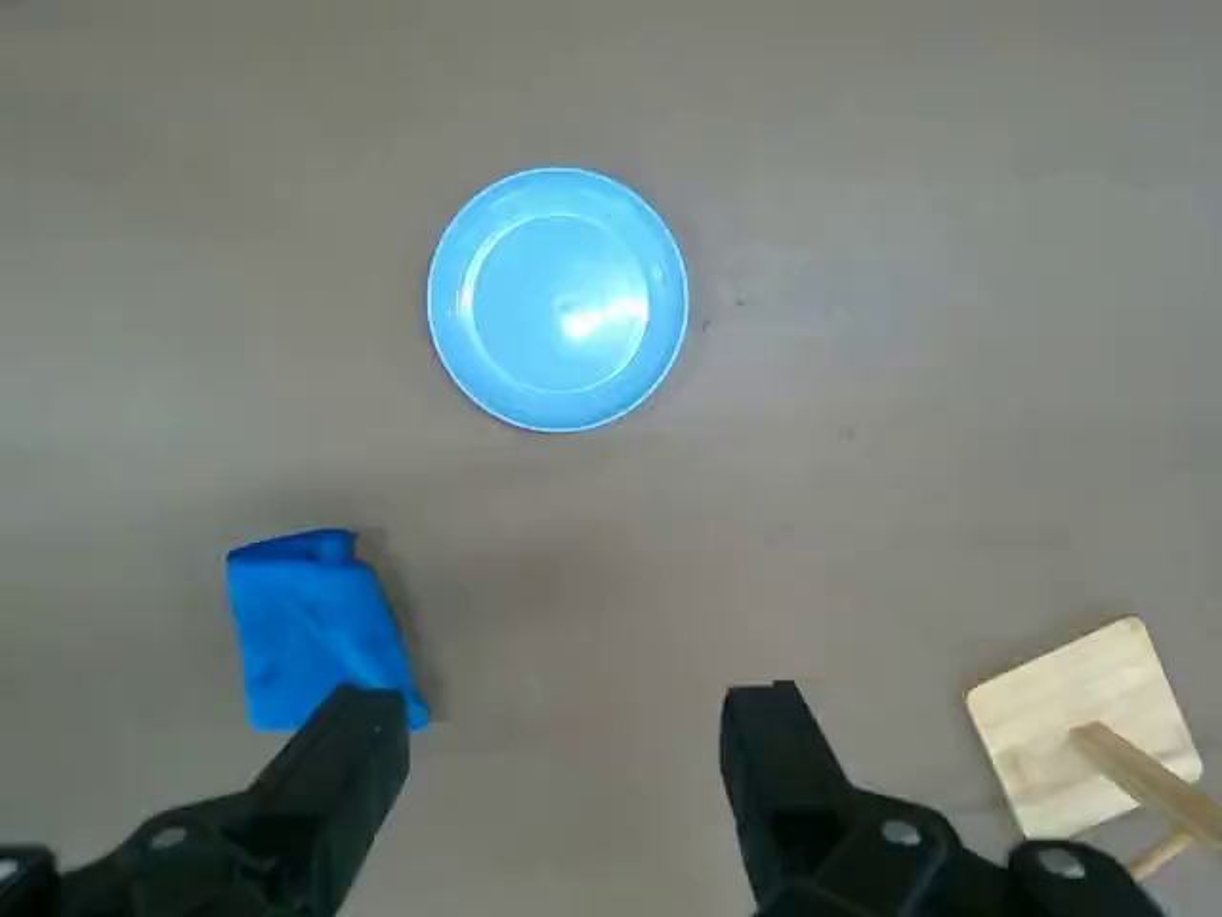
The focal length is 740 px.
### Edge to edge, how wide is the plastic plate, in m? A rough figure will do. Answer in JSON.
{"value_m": 0.20}

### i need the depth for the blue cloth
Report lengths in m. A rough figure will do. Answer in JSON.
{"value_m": 0.58}

